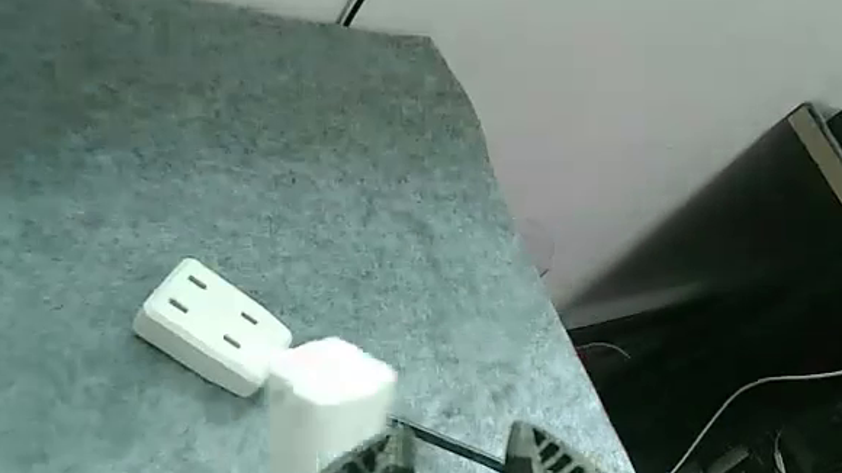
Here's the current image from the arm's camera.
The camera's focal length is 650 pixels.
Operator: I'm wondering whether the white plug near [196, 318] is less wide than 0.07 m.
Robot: Yes
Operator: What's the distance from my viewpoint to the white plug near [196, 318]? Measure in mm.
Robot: 232 mm
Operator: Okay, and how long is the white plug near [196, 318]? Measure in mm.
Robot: 47 mm
